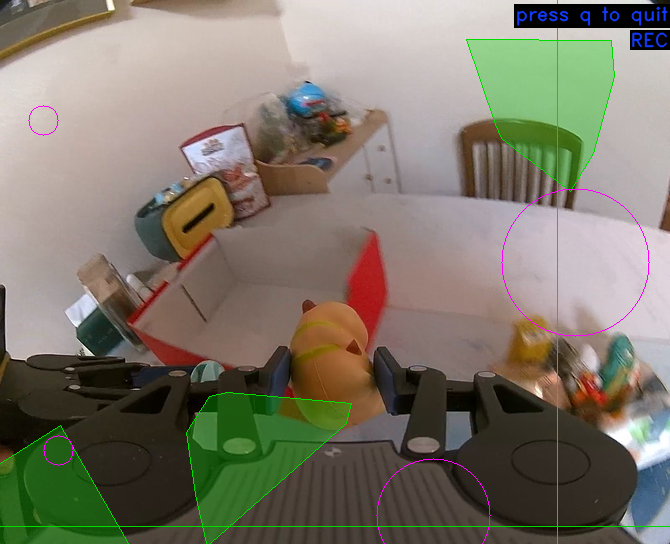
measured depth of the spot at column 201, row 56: 28 inches
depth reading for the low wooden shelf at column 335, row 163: 32 inches
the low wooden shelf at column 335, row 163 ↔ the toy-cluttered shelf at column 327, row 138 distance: 8 inches
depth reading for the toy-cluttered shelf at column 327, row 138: 37 inches
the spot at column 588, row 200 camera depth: 37 inches
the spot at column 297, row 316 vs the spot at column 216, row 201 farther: the spot at column 216, row 201
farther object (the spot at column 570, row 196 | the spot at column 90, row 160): the spot at column 570, row 196
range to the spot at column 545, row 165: 34 inches
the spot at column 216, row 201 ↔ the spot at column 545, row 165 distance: 42 inches
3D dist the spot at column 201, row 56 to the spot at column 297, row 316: 33 inches
